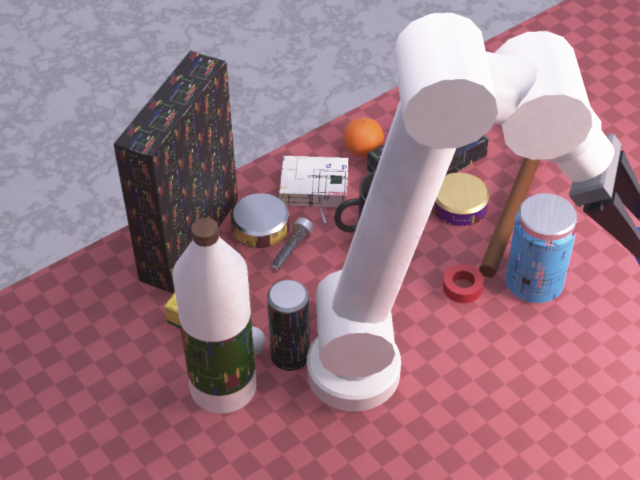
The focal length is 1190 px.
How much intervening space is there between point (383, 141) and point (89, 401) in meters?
0.634

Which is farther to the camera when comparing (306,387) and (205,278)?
(306,387)

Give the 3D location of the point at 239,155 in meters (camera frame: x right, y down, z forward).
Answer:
(-0.203, -0.213, 3.012)

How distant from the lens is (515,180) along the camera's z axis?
1.801 m

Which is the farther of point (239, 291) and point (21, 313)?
point (21, 313)

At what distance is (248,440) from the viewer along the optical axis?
4.995ft

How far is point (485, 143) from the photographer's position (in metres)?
1.838

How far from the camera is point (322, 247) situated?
5.707 feet

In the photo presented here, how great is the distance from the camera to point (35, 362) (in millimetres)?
1606

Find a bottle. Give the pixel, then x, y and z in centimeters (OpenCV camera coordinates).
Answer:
(215,321), at (-12.3, 9.6, 140.5)

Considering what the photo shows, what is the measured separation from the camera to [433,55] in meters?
1.172

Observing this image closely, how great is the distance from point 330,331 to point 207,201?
337mm

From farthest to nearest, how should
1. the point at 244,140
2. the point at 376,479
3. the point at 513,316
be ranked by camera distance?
the point at 244,140, the point at 513,316, the point at 376,479

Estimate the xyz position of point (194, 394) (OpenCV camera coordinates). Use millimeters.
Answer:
(-163, 201, 1548)

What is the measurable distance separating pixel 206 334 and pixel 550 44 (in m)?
0.522

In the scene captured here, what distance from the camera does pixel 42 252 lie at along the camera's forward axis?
9.186ft

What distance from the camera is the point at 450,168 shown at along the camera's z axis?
1821 millimetres

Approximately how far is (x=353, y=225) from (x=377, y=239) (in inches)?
15.29
